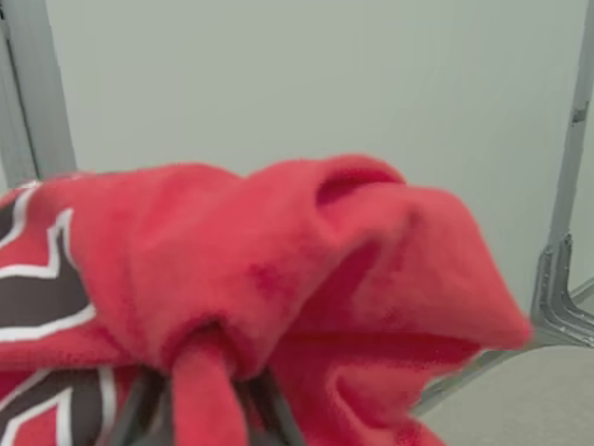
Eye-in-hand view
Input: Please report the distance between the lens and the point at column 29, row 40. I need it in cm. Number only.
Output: 54.4
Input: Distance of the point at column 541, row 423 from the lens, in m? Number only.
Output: 0.624
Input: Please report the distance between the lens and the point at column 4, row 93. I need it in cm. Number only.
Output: 53.7
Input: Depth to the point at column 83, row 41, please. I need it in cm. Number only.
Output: 55.5
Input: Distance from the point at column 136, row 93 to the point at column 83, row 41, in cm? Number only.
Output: 6.6
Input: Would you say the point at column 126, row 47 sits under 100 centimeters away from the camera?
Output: yep
